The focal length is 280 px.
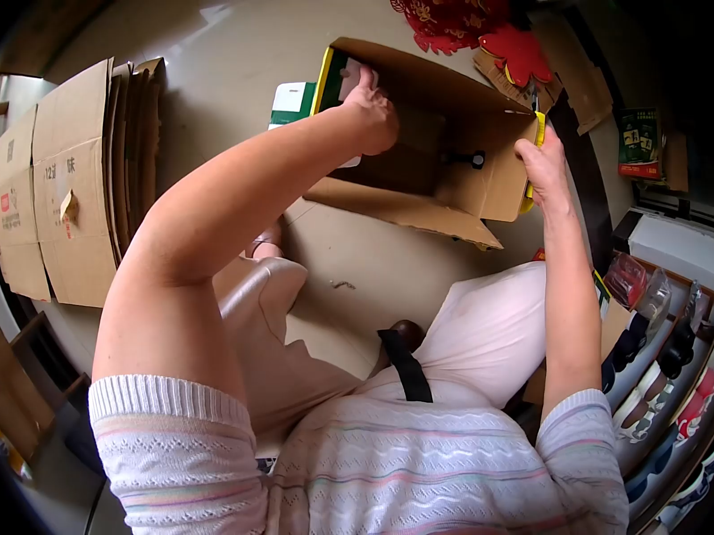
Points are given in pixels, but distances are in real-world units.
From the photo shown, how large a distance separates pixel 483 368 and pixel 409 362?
0.122m

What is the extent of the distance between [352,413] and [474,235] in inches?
9.59

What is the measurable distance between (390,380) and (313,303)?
1.015ft

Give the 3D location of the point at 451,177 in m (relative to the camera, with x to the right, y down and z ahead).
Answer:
(0.177, -0.169, 0.479)

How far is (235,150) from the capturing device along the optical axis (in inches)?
6.46

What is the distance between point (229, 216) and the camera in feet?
0.499

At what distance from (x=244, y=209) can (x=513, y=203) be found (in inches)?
12.07

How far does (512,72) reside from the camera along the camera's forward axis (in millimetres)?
451

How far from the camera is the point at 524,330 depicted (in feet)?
1.174

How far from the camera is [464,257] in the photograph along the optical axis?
1.962ft

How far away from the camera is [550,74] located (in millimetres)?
450

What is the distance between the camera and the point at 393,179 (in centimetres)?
63.0

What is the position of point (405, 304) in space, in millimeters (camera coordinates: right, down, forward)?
(112, 85, 626)

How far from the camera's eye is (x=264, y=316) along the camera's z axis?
28.6 centimetres

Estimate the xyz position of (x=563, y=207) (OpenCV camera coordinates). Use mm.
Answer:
(226, -64, 235)

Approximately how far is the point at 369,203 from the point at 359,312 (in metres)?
0.371

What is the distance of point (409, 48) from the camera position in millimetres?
457
